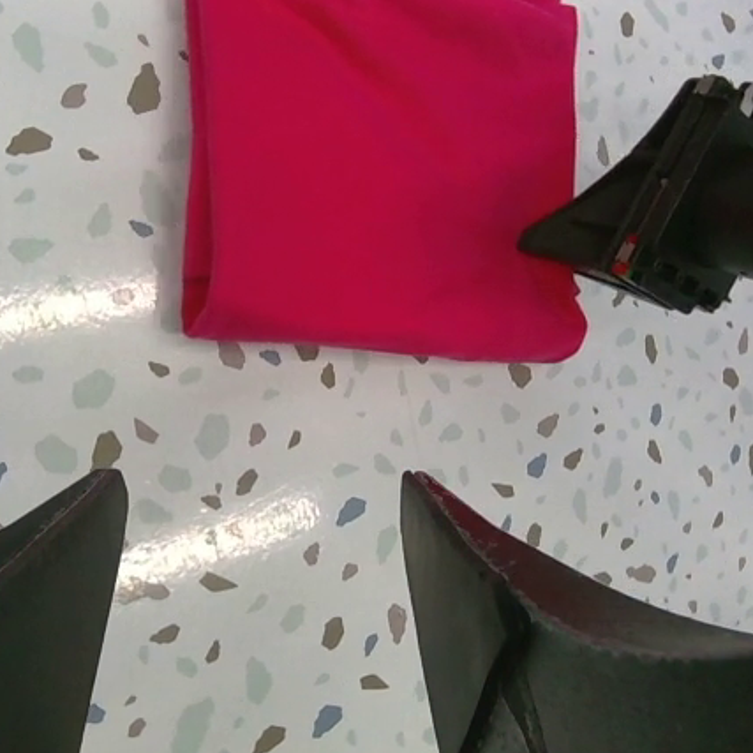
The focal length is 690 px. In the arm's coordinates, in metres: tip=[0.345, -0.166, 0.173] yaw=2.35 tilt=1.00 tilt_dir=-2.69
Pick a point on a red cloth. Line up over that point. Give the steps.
Red cloth: pixel (383, 94)
Where the gripper would land: (101, 454)
Offset right in the image: about 0.136 m
Offset up in the image: about 0.183 m
Image right, in the arm's axes = (cos(yaw), sin(yaw)) = (cos(2.35), sin(2.35)) = (-0.703, 0.711)
Image up, in the arm's axes = (-sin(yaw), cos(yaw)) = (-0.711, -0.703)
Move = offset right * image right + offset up * image up = 0.136 * (-0.703, 0.711) + 0.183 * (-0.711, -0.703) = (-0.226, -0.032) m
New position = tip + move = (0.345, -0.166) + (-0.226, -0.032) = (0.119, -0.198) m
Length of the move = sqrt((-0.226)^2 + (-0.032)^2) = 0.228 m
Lined up to begin with (within 0.02 m)? 0.228 >= 0.02, so no
